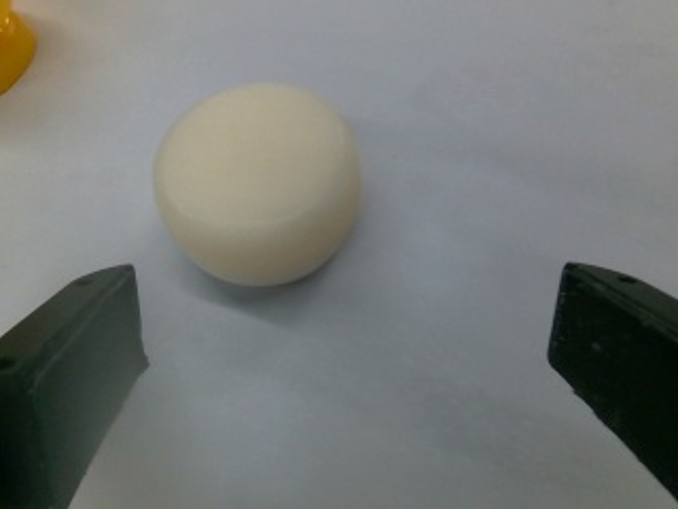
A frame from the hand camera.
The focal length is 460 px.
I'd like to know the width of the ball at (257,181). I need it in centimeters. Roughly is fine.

approximately 6 centimeters

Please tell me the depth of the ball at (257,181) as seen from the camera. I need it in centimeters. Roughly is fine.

approximately 14 centimeters

